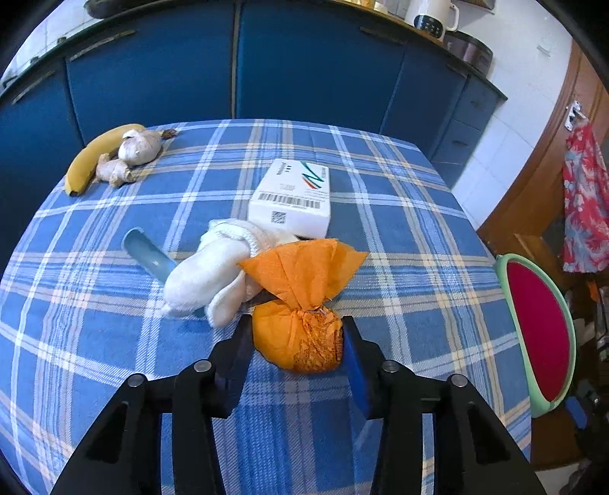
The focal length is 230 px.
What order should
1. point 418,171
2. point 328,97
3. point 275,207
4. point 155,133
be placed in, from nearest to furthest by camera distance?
point 275,207
point 155,133
point 418,171
point 328,97

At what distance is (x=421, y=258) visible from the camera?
17.5 cm

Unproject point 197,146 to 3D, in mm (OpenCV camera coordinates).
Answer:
(-118, -132, 233)

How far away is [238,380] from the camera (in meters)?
0.078

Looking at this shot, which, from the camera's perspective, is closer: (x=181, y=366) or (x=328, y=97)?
(x=181, y=366)

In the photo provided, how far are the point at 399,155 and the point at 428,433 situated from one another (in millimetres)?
316

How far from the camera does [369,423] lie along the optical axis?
0.336 ft

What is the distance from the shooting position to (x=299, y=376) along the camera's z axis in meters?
0.115

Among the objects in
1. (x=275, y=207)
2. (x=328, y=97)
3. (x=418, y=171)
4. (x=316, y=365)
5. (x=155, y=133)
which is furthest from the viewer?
(x=328, y=97)

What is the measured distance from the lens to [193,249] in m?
0.154

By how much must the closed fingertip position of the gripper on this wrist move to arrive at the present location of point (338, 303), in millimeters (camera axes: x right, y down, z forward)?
(24, -8, 13)

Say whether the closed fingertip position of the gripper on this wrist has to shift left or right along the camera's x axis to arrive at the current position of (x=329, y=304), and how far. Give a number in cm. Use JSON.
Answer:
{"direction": "right", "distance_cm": 1.9}

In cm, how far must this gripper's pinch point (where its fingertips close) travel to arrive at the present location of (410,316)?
7.7

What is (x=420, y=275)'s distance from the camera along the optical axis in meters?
0.165

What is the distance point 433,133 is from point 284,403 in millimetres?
1031

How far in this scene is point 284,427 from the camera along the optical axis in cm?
9.8

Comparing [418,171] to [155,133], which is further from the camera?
[418,171]

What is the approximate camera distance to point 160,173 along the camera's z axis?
0.657ft

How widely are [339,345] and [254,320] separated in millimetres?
43

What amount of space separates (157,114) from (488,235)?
153.1 centimetres

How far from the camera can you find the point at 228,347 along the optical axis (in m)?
0.088

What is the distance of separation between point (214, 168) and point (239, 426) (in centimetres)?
21.6

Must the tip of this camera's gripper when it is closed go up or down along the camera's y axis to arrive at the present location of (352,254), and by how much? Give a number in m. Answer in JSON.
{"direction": "up", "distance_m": 0.037}

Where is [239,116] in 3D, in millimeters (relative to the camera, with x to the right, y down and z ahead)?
(-142, -342, 471)

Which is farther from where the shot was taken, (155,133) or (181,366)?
(155,133)

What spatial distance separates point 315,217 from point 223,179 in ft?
0.383

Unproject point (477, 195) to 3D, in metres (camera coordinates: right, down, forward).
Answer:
(1.023, -0.373, 1.024)
